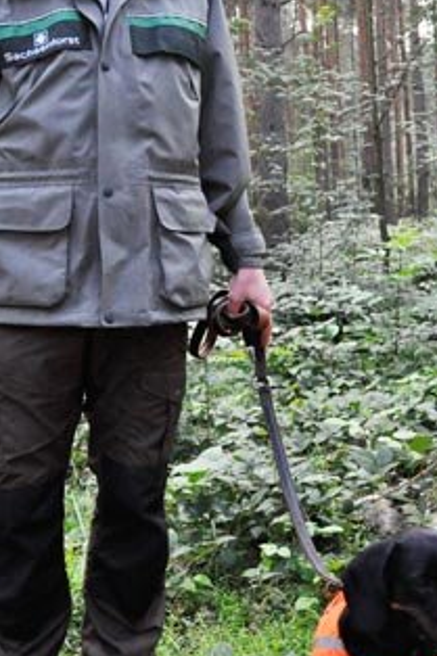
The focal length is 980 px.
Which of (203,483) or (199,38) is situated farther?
(203,483)

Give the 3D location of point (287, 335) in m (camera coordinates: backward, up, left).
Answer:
(-6.16, -0.04, -0.43)

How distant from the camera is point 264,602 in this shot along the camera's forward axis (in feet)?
11.9

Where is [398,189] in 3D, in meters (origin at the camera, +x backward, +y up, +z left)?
(-29.78, 4.24, -5.44)

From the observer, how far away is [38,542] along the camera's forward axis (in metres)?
2.74

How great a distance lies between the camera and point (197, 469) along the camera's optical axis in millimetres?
4122

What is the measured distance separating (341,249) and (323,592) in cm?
588

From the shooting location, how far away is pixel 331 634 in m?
2.55

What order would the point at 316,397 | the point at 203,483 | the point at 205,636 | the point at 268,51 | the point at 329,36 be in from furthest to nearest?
the point at 329,36 > the point at 268,51 > the point at 316,397 > the point at 203,483 > the point at 205,636

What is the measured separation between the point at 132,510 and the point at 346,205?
8.79 meters

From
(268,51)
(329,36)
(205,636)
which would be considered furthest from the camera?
(329,36)

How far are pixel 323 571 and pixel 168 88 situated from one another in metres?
1.37

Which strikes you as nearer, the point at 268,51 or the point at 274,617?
the point at 274,617

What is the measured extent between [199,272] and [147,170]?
1.08 feet

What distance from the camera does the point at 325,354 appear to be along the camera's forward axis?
5.80m

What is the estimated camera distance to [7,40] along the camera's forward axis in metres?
2.52

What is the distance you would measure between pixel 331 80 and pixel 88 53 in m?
11.2

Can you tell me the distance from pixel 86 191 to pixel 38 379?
1.71 ft

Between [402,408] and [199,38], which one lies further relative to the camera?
[402,408]

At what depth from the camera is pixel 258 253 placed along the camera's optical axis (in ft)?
9.81

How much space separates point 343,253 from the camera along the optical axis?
358 inches

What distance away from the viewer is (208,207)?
9.34 ft

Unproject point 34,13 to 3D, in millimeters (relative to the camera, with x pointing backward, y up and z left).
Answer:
(-2519, 835, 488)
